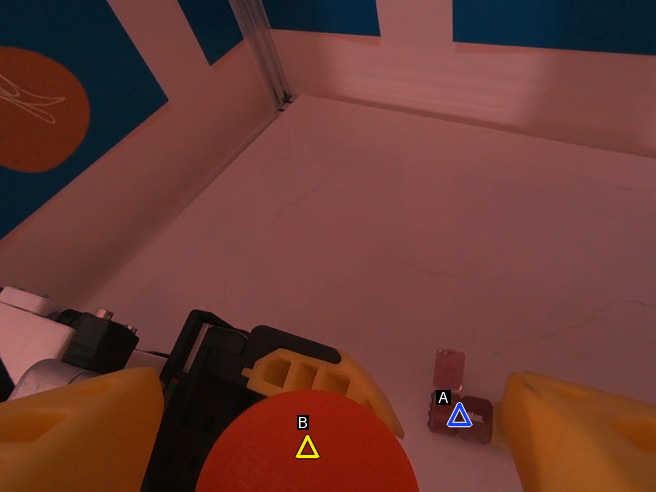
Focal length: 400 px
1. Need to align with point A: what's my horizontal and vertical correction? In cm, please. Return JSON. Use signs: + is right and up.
{"right_cm": 12.4, "up_cm": -24.3}
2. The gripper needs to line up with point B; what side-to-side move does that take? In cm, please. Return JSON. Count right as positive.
{"right_cm": -0.5}
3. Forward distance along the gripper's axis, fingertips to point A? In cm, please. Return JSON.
{"value_cm": 20.1}
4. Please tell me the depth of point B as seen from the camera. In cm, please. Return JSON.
{"value_cm": 9.0}
